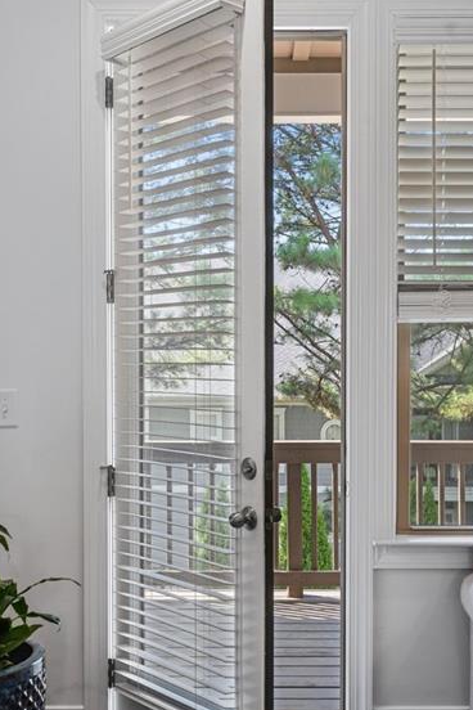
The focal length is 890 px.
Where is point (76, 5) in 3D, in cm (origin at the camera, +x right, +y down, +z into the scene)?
(-53, -115, 302)

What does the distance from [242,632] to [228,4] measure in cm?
177

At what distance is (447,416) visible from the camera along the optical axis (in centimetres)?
314

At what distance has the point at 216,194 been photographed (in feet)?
8.68

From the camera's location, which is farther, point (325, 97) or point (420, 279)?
point (325, 97)

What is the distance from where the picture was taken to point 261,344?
2490 millimetres

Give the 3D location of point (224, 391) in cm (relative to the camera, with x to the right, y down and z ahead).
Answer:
(-4, 11, 265)

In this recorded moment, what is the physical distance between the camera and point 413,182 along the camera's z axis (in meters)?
3.04

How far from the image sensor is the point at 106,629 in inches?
117

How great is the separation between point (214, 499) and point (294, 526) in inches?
89.2

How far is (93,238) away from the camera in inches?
118

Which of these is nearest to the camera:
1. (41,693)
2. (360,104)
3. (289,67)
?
(41,693)

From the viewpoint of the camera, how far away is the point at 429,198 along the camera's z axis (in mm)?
3042

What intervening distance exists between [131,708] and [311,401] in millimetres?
2451

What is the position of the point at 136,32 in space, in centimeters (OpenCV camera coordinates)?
(-31, -100, 283)

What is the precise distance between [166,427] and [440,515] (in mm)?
1137

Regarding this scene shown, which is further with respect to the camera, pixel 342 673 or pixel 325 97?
pixel 325 97

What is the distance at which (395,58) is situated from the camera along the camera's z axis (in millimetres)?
3002

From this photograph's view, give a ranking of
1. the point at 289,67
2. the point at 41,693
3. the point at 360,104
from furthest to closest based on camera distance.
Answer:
the point at 289,67
the point at 360,104
the point at 41,693

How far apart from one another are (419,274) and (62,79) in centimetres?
136

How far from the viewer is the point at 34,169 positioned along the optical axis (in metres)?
3.02

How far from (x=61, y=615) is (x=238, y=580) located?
2.58ft

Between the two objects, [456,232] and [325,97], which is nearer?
[456,232]
